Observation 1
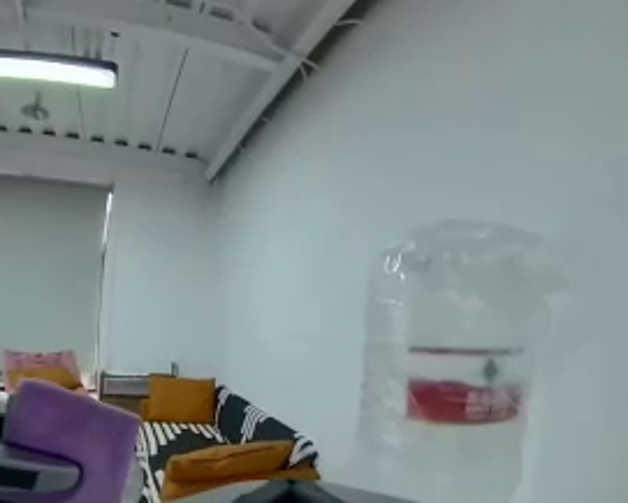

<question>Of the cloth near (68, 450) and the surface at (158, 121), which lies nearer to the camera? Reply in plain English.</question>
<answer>the cloth near (68, 450)</answer>
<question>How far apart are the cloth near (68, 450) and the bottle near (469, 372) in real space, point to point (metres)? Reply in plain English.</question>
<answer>About 0.44 metres apart.</answer>
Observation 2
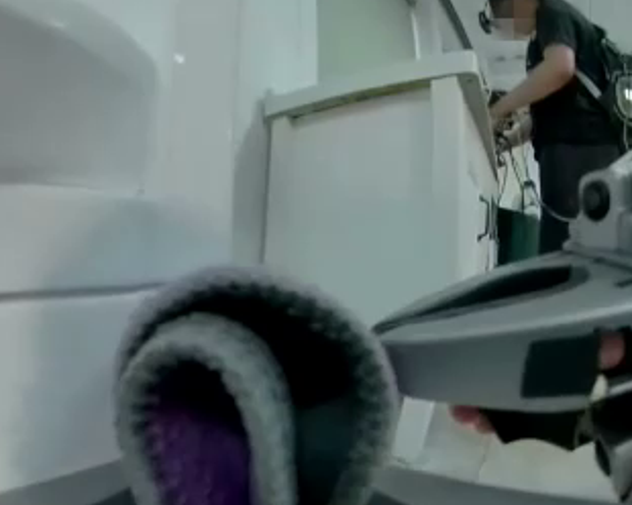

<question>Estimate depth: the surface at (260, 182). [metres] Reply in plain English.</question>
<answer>It's 0.77 metres away.</answer>
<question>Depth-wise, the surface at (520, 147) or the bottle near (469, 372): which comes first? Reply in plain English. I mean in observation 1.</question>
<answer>The bottle near (469, 372) sits closer.</answer>
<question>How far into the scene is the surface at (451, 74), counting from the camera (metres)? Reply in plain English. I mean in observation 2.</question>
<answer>Close to 0.53 metres.</answer>
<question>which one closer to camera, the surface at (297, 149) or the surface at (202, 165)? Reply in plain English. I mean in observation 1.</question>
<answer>the surface at (297, 149)</answer>
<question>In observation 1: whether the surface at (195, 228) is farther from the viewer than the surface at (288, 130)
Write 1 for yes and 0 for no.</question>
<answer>1</answer>
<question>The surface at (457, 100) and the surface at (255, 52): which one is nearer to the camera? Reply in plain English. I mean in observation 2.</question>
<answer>The closer one is the surface at (457, 100).</answer>
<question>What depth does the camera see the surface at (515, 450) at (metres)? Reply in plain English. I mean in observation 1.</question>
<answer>0.39 metres, roughly.</answer>
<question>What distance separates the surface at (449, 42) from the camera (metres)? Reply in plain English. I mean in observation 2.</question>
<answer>2.88 metres or so.</answer>
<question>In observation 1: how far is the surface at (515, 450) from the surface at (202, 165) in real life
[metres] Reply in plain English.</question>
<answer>My estimate is 3.69 metres.</answer>
